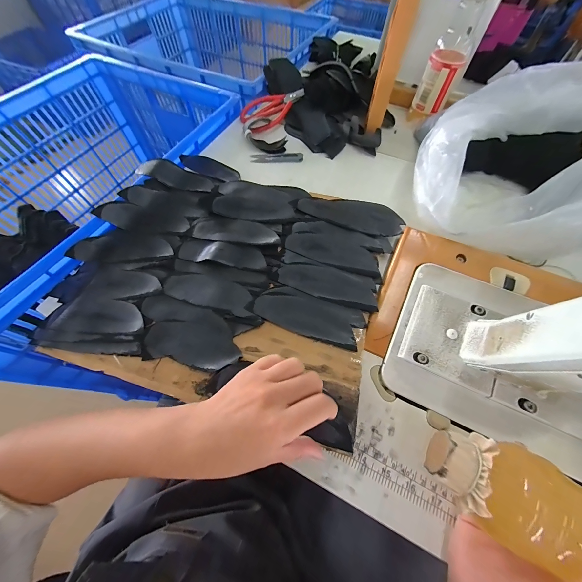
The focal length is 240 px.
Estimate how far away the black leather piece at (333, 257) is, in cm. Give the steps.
Edges: (286, 237), (378, 265)
Actual size ≈ 14.1 cm
Apparent size = sqrt((378 - 286)^2 + (265 - 237)^2) = 96 px
Distance = focal length * actual size / apparent size = 240 * 14.1 / 96 = 35.2 cm
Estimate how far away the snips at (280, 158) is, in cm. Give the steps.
Edges: (250, 158), (303, 157)
Actual size ≈ 10.2 cm
Apparent size = sqrt((303 - 250)^2 + (158 - 157)^2) = 53 px
Distance = focal length * actual size / apparent size = 240 * 10.2 / 53 = 46.2 cm
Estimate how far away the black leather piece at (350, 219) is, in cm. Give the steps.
Edges: (298, 200), (403, 226)
Actual size ≈ 17.5 cm
Apparent size = sqrt((403 - 298)^2 + (226 - 200)^2) = 108 px
Distance = focal length * actual size / apparent size = 240 * 17.5 / 108 = 38.9 cm
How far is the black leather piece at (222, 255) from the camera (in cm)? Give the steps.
Edges: (179, 249), (266, 261)
Actual size ≈ 12.9 cm
Apparent size = sqrt((266 - 179)^2 + (261 - 249)^2) = 88 px
Distance = focal length * actual size / apparent size = 240 * 12.9 / 88 = 35.2 cm
